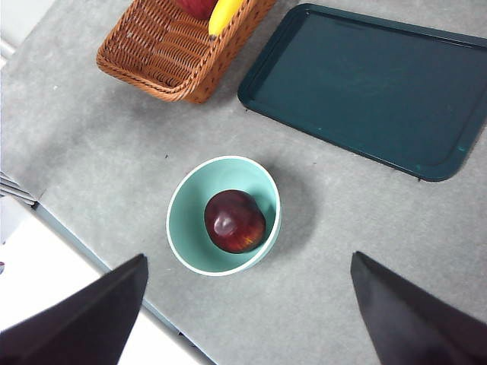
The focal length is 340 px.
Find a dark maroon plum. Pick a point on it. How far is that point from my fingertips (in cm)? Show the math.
Where the fingertips would meet: at (252, 263), depth: about 12.3 cm
Dark maroon plum: at (234, 220), depth: about 32.4 cm
Ahead = object depth - fingertip depth = 32.4 - 12.3 = 20.1 cm
Right of the fingertips: about -1.5 cm
Down from the fingertips: about 0.8 cm
Straight-line distance = sqrt(ahead^2 + right^2 + down^2) = sqrt(20.1^2 + (-1.5)^2 + 0.8^2) = 20.2 cm
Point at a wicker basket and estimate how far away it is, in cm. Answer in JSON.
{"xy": [171, 53], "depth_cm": 51.0}
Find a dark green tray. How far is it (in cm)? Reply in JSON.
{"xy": [365, 84], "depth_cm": 38.4}
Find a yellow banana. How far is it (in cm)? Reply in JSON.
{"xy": [224, 15], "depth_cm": 43.4}
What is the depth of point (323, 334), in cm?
31.2
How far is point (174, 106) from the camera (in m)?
0.482
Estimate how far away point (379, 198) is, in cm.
33.7
